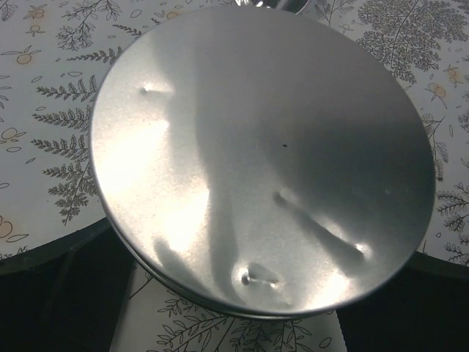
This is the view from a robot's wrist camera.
What is the current distance between the fingertips and the round silver metal lid located at (261,154)? A rough figure will do.
Answer:
9 cm
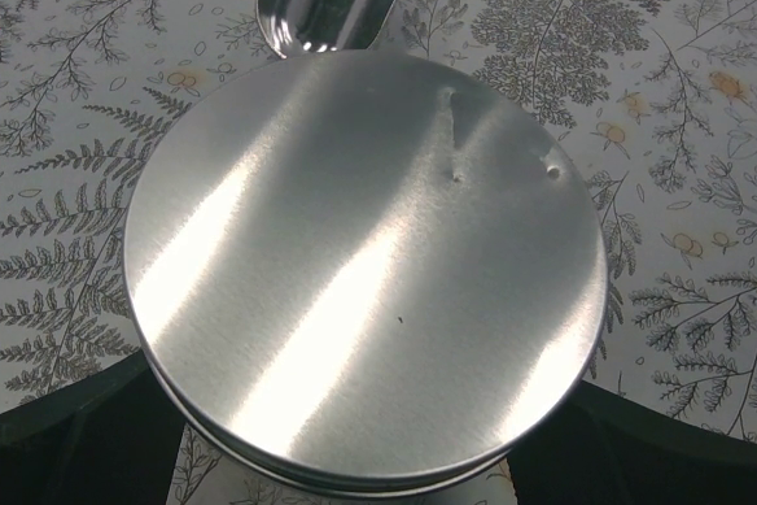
What is the current distance between the fingertips and the round metal lid? A rough figure will do.
Answer:
7 cm
